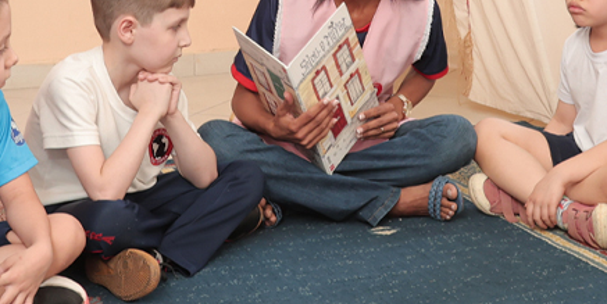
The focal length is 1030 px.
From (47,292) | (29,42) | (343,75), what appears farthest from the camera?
(29,42)

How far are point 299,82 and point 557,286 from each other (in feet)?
1.77

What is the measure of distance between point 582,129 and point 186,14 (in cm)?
79

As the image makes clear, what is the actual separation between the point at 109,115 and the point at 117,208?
16cm

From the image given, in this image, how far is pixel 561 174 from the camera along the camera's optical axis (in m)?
1.82

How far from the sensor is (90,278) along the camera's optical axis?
1.67 meters

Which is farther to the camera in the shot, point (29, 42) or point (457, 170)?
point (29, 42)

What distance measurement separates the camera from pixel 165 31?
1.67 meters

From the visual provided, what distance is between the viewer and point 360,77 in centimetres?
191

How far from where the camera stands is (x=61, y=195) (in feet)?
5.58

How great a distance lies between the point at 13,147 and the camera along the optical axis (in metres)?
1.50

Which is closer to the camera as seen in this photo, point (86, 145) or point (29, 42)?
point (86, 145)

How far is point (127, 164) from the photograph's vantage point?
1591 millimetres

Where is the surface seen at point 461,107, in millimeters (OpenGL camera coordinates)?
(454, 127, -2940)

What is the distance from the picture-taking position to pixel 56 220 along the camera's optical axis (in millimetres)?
1525

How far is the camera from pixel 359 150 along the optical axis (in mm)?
2015

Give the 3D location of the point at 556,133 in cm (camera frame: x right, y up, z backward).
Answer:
(50, 4, -201)

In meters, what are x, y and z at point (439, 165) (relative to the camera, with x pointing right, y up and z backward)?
(0.26, -0.03, -1.99)

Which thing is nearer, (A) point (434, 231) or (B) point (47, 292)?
(B) point (47, 292)

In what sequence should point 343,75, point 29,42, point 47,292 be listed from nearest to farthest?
point 47,292 → point 343,75 → point 29,42

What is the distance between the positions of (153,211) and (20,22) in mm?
1756

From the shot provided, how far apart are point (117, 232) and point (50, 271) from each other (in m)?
0.14

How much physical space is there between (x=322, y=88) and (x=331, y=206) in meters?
0.24
